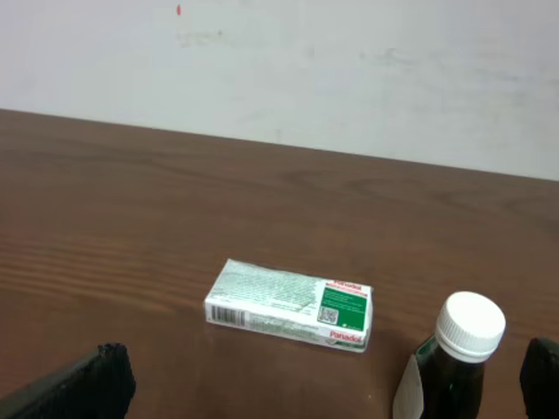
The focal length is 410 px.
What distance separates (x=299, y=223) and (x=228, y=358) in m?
0.190

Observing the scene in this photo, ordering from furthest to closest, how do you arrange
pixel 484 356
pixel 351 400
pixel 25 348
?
pixel 25 348 > pixel 351 400 > pixel 484 356

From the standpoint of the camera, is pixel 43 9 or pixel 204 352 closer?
pixel 204 352

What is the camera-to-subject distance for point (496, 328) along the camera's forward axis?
0.184 m

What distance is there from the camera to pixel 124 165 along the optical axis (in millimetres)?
537

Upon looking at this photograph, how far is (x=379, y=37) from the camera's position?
20.79 inches

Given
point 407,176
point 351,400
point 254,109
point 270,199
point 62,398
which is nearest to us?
point 62,398

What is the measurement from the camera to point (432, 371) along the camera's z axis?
0.204 m

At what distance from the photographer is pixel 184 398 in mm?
266

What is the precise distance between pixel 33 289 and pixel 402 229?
0.351 m

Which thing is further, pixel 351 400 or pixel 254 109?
pixel 254 109

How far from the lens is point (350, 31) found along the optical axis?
530mm

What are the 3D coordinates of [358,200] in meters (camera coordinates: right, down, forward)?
(0.097, -0.011, 0.500)

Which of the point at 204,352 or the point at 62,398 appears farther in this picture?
the point at 204,352

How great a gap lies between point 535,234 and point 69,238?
19.79 inches

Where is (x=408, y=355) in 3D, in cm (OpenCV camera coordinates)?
(9.8, 11.1, 30.2)

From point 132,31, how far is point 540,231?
585 millimetres

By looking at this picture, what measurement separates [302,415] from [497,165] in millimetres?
503

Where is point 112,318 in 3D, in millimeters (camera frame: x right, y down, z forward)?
(-125, 82, 320)

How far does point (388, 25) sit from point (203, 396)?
47.6 centimetres

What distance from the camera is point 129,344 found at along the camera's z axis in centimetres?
30.0

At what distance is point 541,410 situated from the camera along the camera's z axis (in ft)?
0.267

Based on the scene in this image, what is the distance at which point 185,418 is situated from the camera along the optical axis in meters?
0.254
